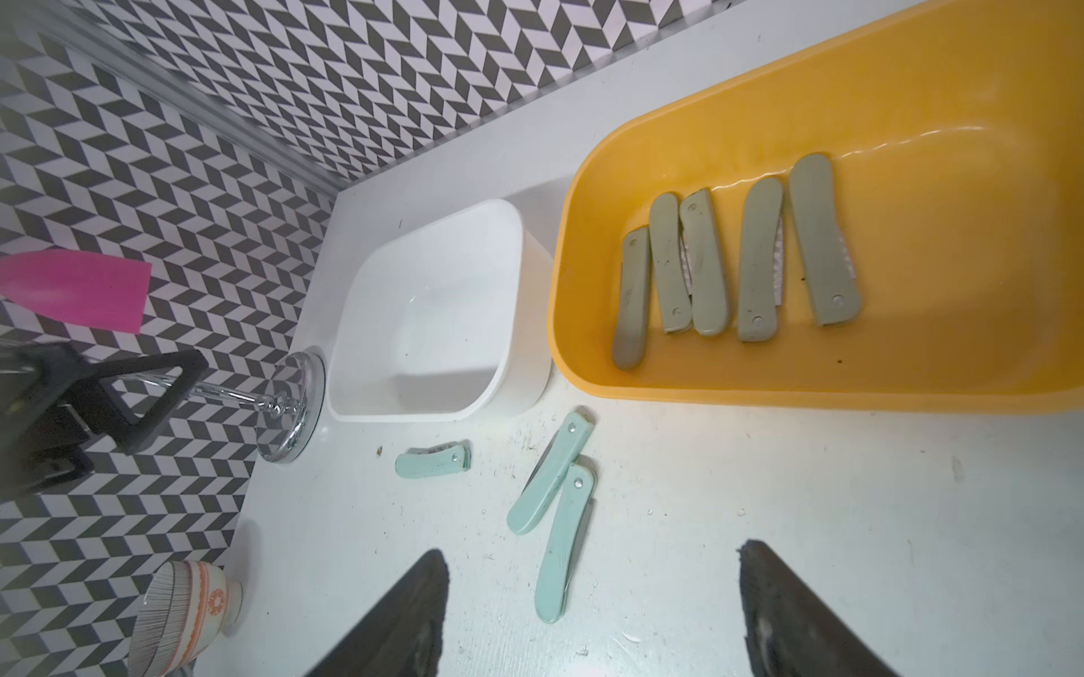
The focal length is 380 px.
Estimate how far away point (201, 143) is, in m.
0.572
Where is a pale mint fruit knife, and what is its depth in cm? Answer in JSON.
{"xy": [543, 483], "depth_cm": 26.8}
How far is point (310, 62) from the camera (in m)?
0.484
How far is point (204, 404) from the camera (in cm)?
57.9
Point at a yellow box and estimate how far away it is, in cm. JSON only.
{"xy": [939, 102], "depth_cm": 19.1}
